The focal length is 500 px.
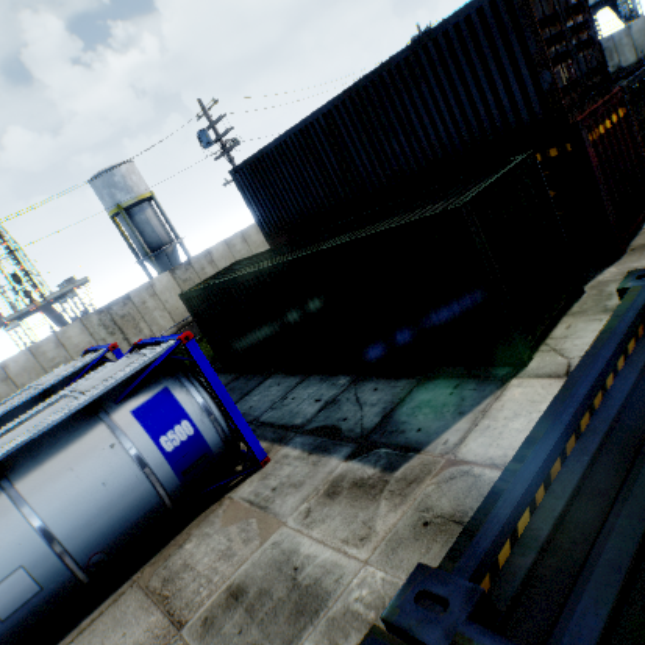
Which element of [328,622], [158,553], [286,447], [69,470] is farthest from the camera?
[286,447]

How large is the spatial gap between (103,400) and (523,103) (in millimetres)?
10075

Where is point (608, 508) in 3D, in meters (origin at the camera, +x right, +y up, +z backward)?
(1.06, -0.69, -1.81)

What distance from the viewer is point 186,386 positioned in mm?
9191

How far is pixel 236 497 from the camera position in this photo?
30.5 ft

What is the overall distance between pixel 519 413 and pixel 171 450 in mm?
5850

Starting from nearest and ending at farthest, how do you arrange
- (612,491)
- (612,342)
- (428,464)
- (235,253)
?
(612,491)
(612,342)
(428,464)
(235,253)

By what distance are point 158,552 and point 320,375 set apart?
216 inches

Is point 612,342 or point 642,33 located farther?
point 642,33

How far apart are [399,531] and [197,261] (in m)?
22.9

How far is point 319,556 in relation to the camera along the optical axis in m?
6.75

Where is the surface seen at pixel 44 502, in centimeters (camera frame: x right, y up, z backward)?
(-421, -274, -773)

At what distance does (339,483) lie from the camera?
26.5ft

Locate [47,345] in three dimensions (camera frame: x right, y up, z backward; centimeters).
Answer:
(-1226, -108, -2280)

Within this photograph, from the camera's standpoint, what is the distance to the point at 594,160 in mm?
9980

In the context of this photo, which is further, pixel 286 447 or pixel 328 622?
pixel 286 447

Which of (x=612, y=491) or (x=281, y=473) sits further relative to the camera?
(x=281, y=473)

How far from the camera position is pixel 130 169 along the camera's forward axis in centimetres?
4289

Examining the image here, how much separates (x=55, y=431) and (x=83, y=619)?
3.05 m

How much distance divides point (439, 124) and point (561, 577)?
1190 centimetres

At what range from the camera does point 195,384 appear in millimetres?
9264

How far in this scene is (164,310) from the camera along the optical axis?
26.0m

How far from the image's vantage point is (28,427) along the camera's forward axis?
8.63 m
